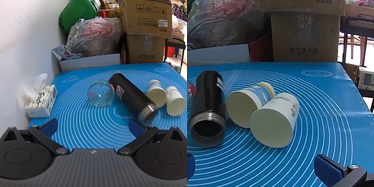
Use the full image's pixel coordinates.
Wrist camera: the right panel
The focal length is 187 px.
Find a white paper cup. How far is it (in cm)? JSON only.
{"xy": [274, 121], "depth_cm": 26.5}
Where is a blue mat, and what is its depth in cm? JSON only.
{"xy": [333, 112], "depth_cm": 35.0}
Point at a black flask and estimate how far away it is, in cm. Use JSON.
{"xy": [208, 110], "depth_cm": 28.4}
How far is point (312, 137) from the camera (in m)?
0.30
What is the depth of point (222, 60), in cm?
64.3
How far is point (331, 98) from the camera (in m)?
0.40
